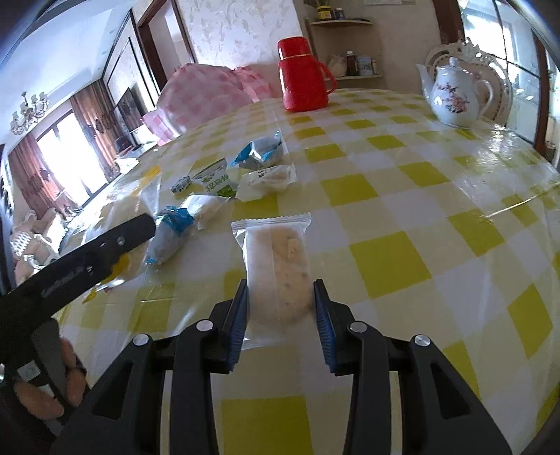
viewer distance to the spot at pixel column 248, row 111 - 28.7in
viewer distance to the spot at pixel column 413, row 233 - 6.8in
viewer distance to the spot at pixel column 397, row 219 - 7.4in
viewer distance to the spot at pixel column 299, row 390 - 4.3in
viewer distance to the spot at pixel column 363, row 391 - 1.7in
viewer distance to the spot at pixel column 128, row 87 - 83.5in
